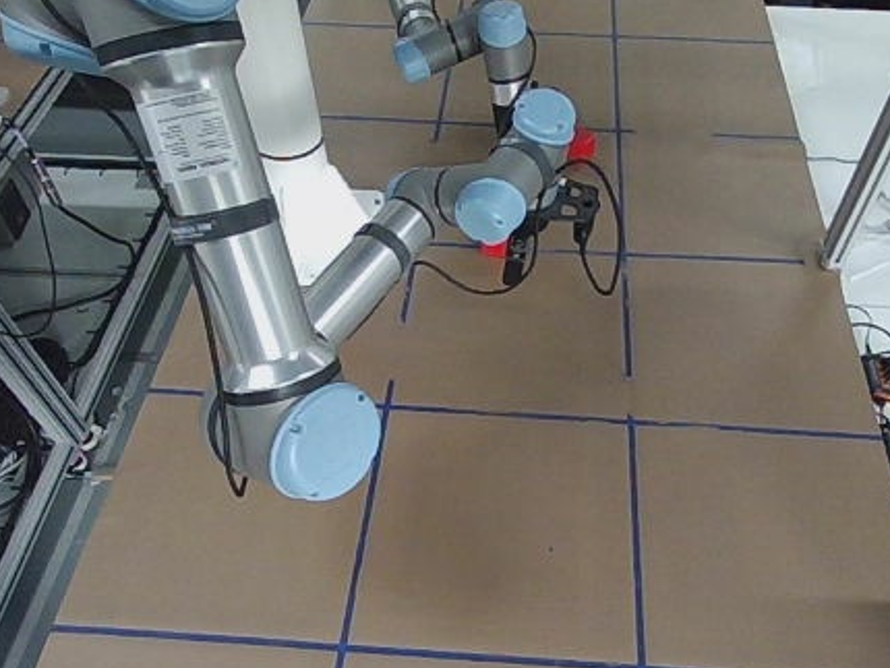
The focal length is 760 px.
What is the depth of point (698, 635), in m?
1.034
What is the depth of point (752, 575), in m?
1.086
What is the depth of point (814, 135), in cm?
185.9
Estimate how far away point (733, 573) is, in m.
1.087
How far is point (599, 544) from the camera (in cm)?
111.6
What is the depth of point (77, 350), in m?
2.277
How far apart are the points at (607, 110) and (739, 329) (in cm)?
69.8
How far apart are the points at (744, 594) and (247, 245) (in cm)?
80.0
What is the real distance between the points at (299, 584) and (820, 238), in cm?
114.5
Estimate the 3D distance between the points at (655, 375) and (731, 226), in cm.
43.2
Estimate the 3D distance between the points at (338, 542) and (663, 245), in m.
0.851
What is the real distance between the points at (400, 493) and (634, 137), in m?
1.025
